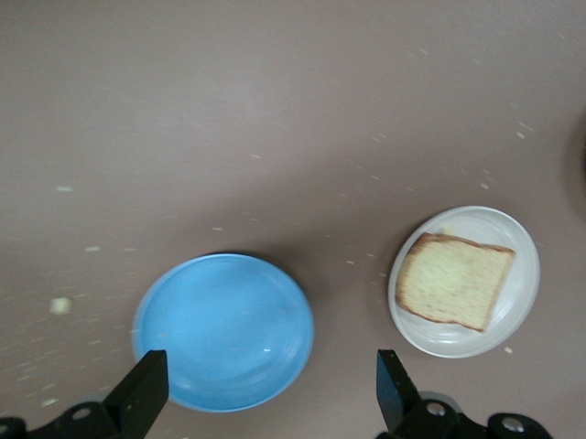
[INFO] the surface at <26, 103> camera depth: 13.8 inches.
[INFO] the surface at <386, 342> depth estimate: 18.3 inches.
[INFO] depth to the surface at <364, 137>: 16.1 inches.
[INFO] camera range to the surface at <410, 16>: 15.3 inches.
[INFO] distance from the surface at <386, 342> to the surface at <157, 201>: 13.2 inches.
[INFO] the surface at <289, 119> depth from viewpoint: 15.5 inches.
